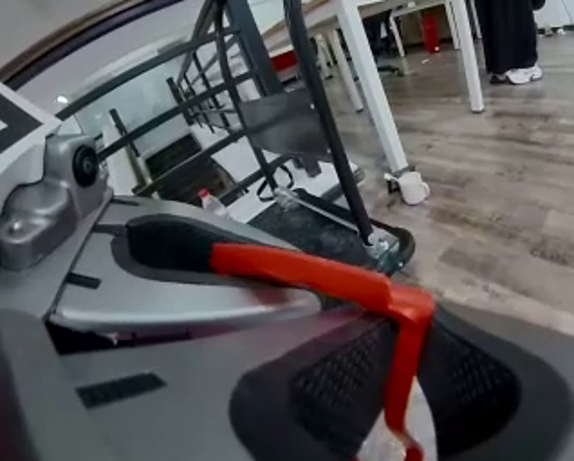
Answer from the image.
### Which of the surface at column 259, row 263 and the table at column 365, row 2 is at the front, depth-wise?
the surface at column 259, row 263

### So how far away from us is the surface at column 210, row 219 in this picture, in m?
0.161m

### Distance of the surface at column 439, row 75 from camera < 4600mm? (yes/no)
yes

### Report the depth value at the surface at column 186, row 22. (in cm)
534.0cm

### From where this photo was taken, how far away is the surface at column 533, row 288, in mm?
453mm

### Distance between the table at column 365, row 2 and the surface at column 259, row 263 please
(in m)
0.935m

